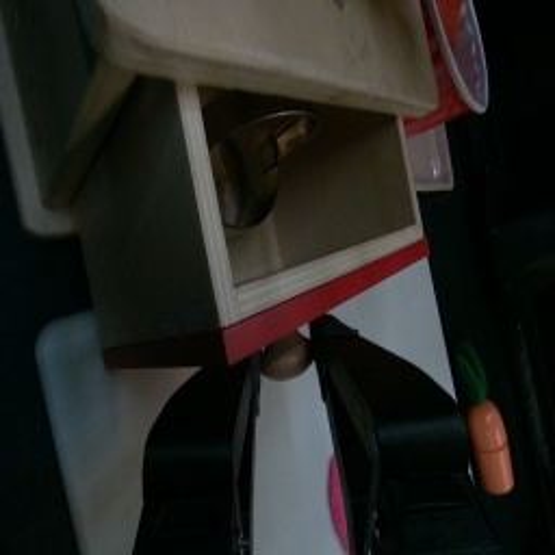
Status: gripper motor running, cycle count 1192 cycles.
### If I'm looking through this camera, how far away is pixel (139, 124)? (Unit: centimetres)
The depth is 8.8 centimeters.

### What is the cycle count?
The cycle count is 1192 cycles.

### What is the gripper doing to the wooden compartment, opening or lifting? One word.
Opening

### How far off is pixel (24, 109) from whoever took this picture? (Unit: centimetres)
Maybe 12.1 centimeters.

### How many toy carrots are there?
There is one toy carrot.

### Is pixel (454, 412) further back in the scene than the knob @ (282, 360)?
nope

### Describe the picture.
A black gripper is at the round knob of an open, red-fronted wooden drawer with a metal object inside, and a toy carrot lies to the right.

